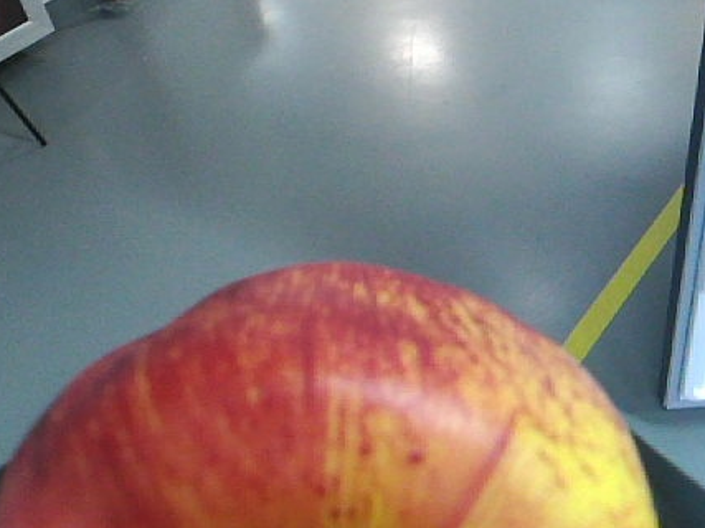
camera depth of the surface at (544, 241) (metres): 2.02
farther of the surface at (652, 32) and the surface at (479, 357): surface at (652, 32)
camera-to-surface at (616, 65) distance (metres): 2.57
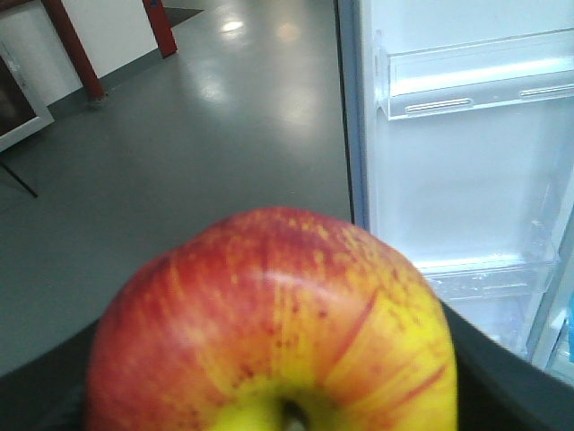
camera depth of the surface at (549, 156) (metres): 0.69
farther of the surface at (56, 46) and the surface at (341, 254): surface at (56, 46)
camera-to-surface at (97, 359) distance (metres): 0.07
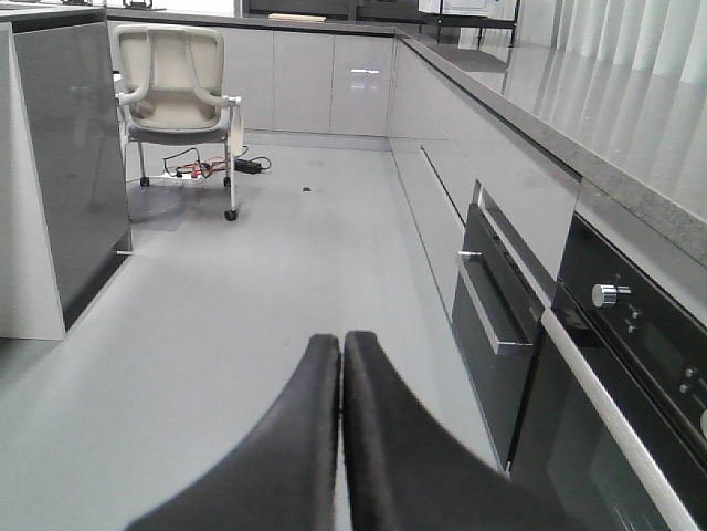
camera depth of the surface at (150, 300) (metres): 1.92
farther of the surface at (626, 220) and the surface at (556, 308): surface at (556, 308)
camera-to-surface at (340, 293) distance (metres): 2.03
